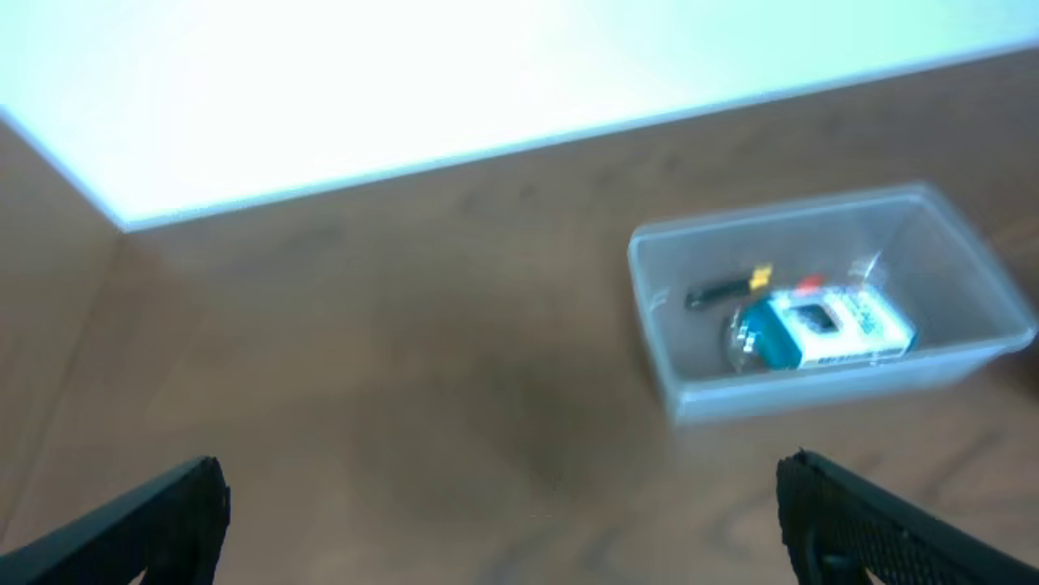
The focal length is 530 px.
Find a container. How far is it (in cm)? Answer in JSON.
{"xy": [893, 228], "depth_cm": 56.6}
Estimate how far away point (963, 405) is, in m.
0.505
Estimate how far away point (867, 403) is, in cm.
51.8
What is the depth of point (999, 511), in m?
0.452
